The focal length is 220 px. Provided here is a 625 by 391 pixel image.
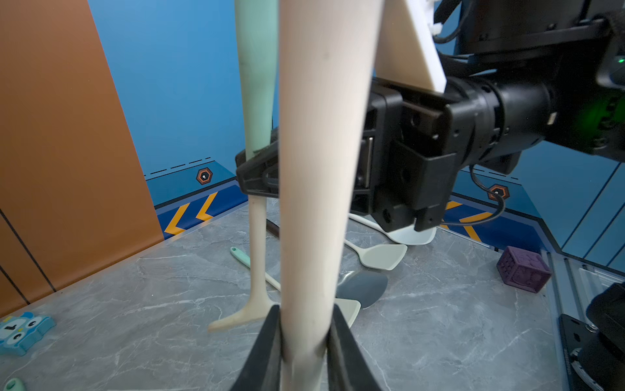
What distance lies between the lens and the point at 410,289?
1.452 feet

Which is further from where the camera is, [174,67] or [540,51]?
[174,67]

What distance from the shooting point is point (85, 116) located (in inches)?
15.54

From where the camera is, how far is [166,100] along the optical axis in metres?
0.486

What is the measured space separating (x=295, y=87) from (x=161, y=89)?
56.3 cm

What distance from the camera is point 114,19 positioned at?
1.280 ft

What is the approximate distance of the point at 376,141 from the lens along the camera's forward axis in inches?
4.43

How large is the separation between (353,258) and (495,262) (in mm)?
335

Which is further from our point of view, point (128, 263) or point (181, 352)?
point (128, 263)

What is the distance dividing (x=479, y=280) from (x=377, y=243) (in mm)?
218

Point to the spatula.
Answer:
[257,101]

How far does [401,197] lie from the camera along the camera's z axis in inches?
4.77

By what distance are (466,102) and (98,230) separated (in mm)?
639

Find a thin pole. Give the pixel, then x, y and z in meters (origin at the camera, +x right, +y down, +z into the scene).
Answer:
(321, 169), at (0.003, -0.005, 0.049)

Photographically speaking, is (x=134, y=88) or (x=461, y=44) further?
(x=134, y=88)

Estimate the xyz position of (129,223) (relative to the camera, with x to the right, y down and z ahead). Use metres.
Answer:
(-0.405, 0.067, 0.501)

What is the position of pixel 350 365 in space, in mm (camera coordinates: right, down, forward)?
(13, 47, 63)

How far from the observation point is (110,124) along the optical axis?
0.424 m

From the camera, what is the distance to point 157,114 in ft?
1.576
